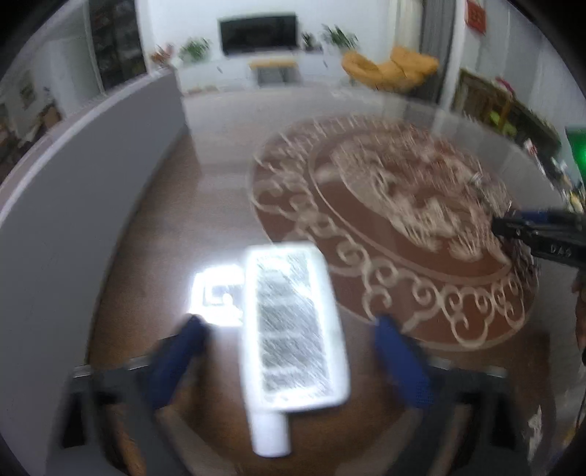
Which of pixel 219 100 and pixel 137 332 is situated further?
pixel 219 100

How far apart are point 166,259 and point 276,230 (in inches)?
2.47

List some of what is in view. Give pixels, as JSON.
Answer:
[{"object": "flat white tube", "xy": [293, 325]}, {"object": "grey partition", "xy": [73, 204]}]

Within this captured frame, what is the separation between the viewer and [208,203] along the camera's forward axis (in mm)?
133

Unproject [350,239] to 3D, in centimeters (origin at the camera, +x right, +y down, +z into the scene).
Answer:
(3.6, -0.8, 12.4)

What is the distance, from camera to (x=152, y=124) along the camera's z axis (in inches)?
6.42

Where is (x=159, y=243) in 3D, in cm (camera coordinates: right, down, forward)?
(-7.4, -0.6, 11.6)

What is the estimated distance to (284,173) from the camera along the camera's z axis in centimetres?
15.3

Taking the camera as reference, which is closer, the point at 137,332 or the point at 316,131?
the point at 137,332

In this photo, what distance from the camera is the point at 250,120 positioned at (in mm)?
211

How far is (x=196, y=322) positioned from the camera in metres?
0.09

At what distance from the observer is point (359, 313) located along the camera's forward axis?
9.7 centimetres

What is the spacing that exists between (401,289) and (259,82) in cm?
263.9

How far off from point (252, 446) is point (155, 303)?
7.9cm

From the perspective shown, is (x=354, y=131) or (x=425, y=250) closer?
(x=425, y=250)

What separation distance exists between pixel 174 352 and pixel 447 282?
0.14m

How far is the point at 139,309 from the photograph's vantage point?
0.305 ft

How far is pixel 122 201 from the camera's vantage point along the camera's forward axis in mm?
136
